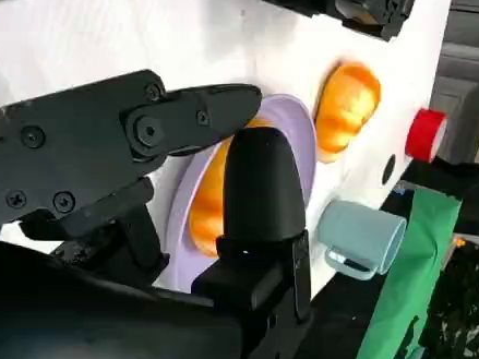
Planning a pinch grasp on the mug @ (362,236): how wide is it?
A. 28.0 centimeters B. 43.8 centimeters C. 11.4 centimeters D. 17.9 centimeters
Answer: C
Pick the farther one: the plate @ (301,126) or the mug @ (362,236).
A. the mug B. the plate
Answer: A
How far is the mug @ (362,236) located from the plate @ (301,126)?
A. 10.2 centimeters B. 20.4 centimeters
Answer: B
